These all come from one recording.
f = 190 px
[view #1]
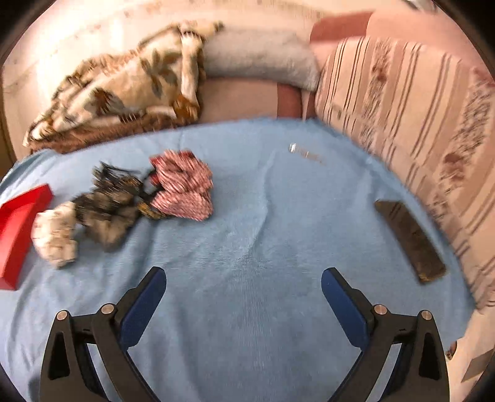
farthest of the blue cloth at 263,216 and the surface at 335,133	The surface at 335,133
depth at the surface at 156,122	0.478 m
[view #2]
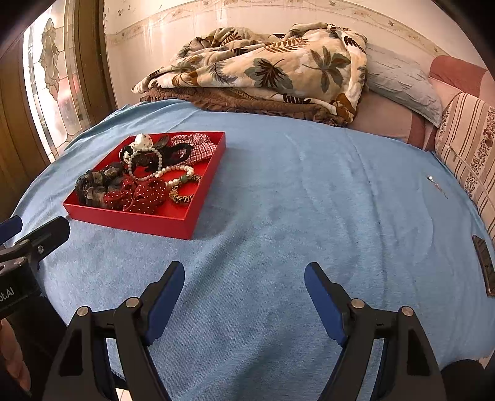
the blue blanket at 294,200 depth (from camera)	0.263 m
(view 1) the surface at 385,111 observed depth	0.285 m
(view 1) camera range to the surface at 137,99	0.406 m
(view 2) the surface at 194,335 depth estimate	0.139 m
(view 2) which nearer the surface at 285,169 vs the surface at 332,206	The surface at 332,206
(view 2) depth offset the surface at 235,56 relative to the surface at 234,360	0.361 m
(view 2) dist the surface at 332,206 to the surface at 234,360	0.233 m
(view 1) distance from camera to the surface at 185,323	0.135 m
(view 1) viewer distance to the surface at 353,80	0.350 m
